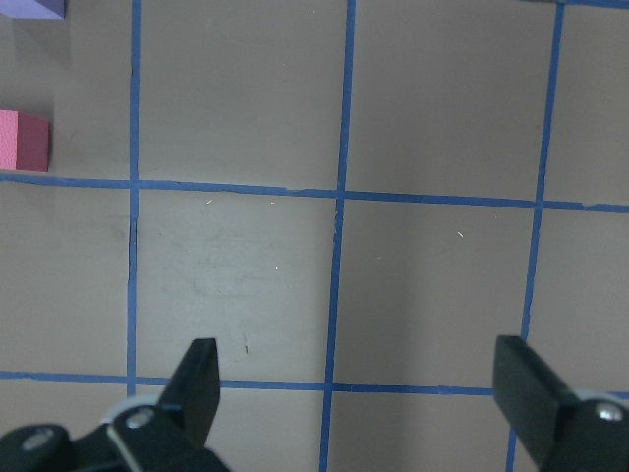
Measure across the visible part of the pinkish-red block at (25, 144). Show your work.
True size ≈ 6.1 cm
Endpoints: (25, 113), (25, 170)
Size in the image = 170 - 113 = 57 px
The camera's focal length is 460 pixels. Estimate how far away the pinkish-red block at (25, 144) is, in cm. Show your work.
Depth = focal length * true size / size in the image = 460 * 6.1 / 57 = 49.2 cm
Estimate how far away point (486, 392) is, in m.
0.581
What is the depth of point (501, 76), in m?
0.535
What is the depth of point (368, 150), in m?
0.539
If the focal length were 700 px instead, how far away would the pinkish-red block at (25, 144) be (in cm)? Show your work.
Depth = focal length * true size / size in the image = 700 * 6.1 / 57 = 74.9 cm
